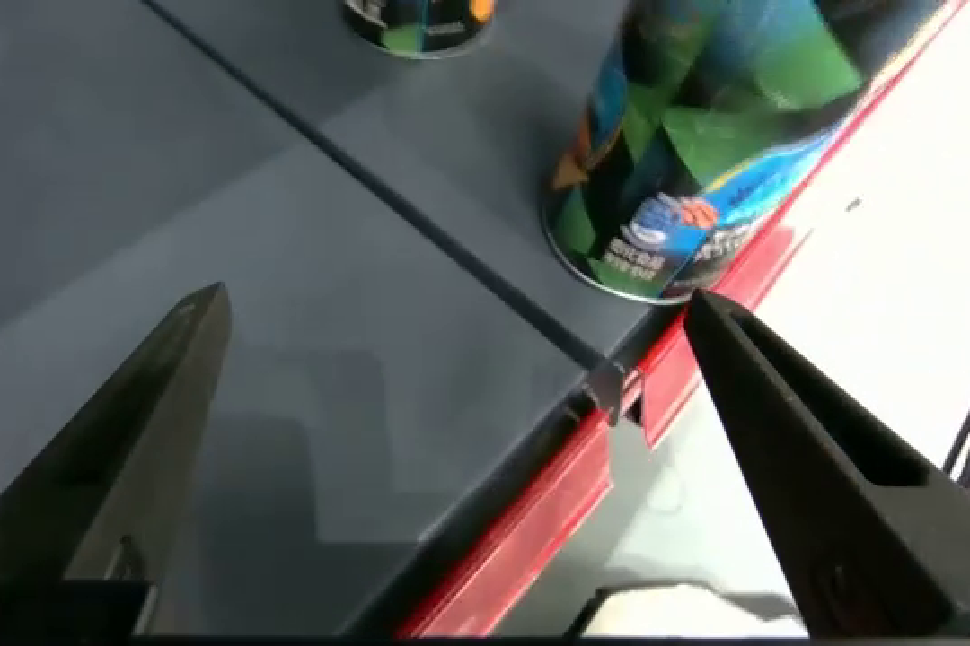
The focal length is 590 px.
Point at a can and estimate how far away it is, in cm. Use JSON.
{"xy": [415, 27], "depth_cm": 24.1}
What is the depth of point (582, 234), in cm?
18.3
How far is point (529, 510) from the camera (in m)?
0.166
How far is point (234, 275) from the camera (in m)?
0.192
